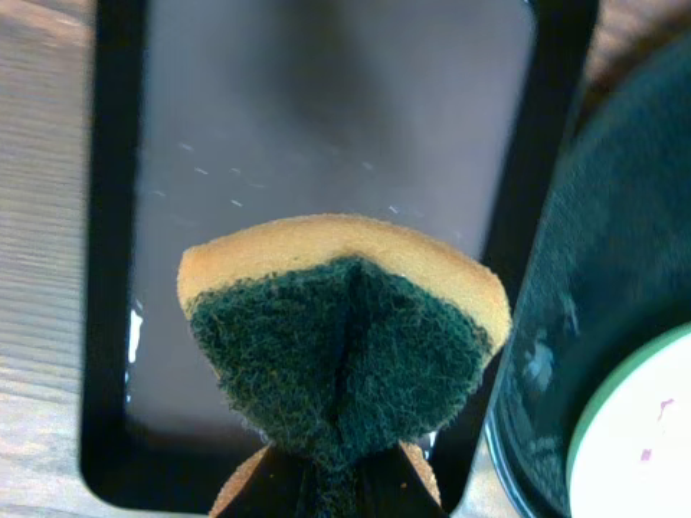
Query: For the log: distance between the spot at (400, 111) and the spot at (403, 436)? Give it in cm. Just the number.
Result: 17.5
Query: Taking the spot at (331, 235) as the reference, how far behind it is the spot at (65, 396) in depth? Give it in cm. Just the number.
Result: 16.7
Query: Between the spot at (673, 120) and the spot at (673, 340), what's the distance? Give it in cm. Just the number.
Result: 11.7
